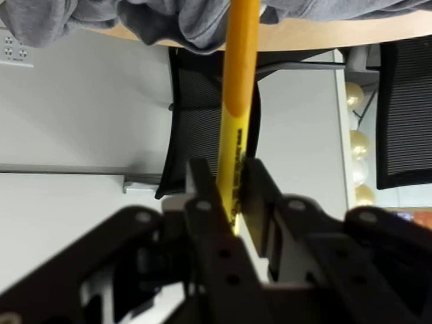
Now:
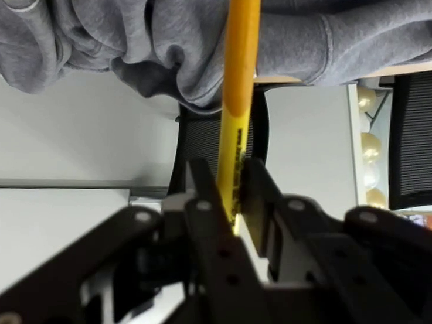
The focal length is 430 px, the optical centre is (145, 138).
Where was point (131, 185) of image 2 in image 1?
[125, 171]
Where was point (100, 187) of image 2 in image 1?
[95, 173]
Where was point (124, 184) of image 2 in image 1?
[118, 170]
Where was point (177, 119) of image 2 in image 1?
[170, 107]
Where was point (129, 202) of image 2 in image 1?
[124, 190]
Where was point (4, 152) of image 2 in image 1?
[0, 138]
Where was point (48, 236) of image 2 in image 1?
[43, 221]
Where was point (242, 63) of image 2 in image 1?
moved
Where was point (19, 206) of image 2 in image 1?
[14, 191]
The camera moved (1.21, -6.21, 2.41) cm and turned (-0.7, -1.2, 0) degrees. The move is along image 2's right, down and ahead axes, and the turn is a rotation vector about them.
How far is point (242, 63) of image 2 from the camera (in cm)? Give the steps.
Same point in image 1: it moved, so can't triangulate
Estimated depth: about 14.6 cm
